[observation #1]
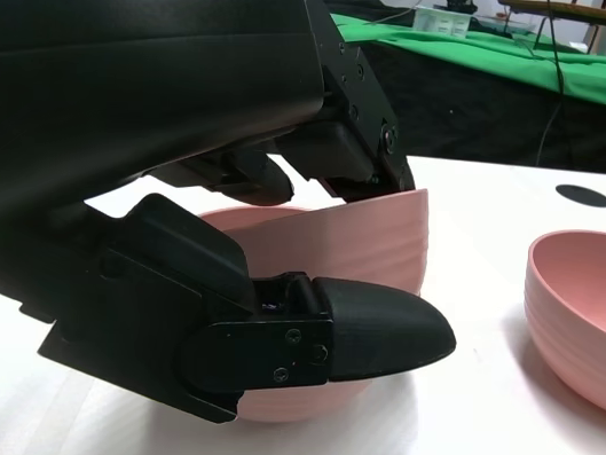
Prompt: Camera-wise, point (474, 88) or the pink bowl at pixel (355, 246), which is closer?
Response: the pink bowl at pixel (355, 246)

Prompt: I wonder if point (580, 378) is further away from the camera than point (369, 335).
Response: yes

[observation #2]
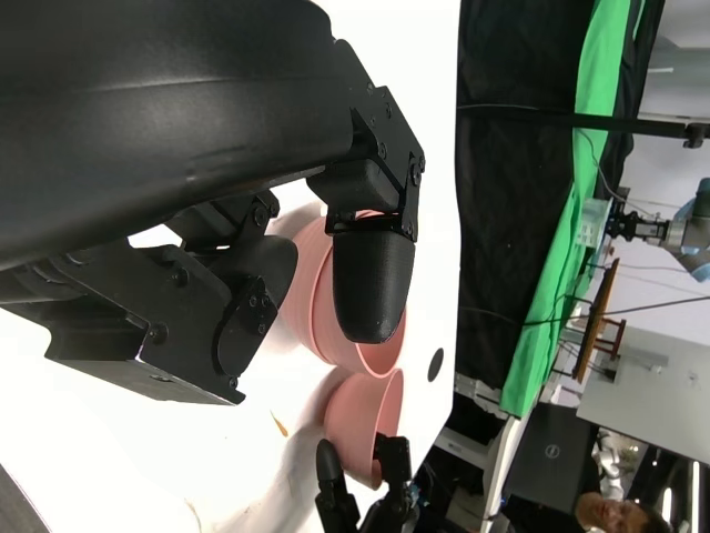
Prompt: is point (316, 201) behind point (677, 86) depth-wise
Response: no

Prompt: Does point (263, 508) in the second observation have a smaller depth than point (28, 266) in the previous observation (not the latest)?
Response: no

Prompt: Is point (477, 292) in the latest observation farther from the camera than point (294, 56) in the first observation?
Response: yes

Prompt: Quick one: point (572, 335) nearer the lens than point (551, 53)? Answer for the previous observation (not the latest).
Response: yes

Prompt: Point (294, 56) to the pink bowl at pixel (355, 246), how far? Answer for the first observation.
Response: around 6.0 cm

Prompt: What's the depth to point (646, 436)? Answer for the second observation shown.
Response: around 131.2 cm

